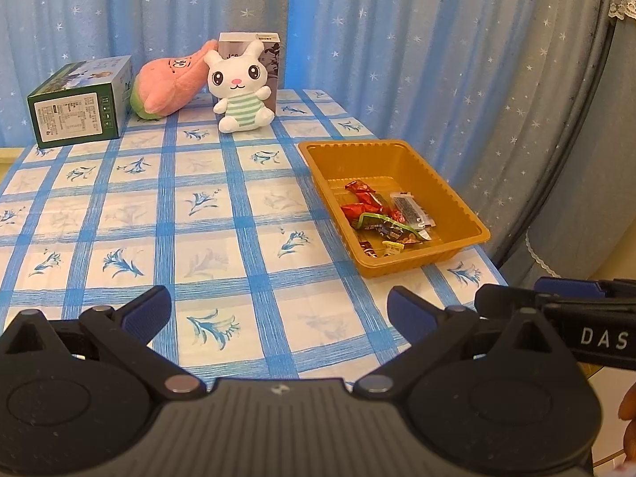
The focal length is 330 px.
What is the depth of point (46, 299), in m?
0.339
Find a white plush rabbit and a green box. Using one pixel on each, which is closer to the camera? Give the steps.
White plush rabbit: pixel (241, 94), depth ≈ 64.9 cm
Green box: pixel (78, 104), depth ≈ 57.4 cm
Depths: 57.4 < 64.9
Closer to the camera: green box
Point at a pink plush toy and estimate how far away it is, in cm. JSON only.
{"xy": [168, 85], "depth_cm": 66.8}
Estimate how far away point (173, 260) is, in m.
0.419
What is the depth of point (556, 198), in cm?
95.6
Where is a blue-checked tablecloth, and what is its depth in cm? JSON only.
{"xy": [199, 238], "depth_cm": 45.5}
